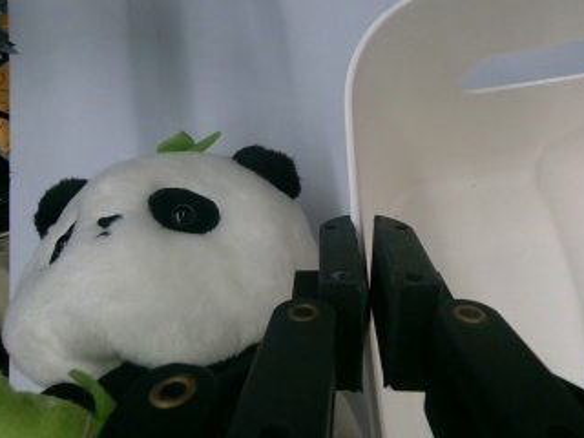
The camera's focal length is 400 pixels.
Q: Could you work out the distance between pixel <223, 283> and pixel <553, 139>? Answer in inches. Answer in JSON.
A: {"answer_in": 8}
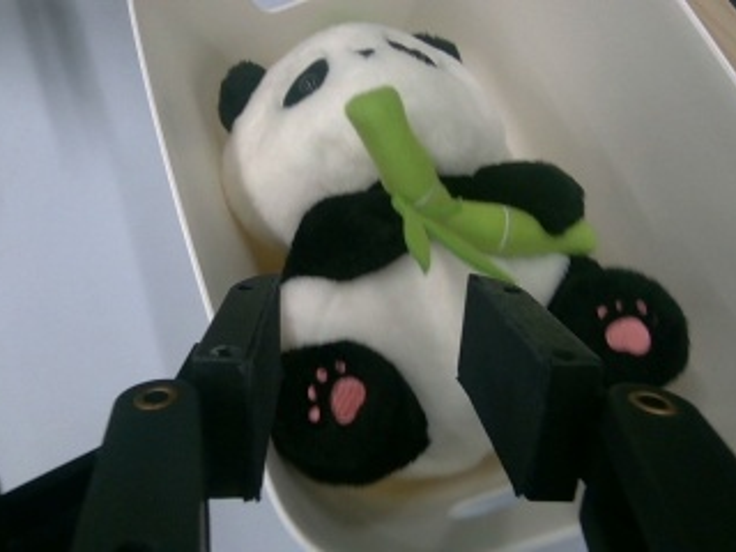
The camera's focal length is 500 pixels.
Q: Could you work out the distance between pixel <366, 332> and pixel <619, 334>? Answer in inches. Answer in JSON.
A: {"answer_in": 3}
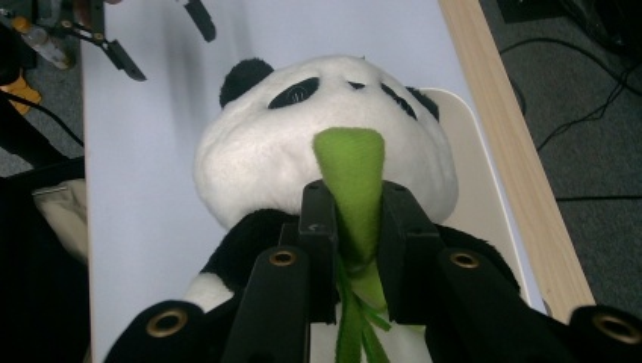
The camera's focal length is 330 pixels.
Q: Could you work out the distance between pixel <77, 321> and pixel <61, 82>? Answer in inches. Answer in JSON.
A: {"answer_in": 41}
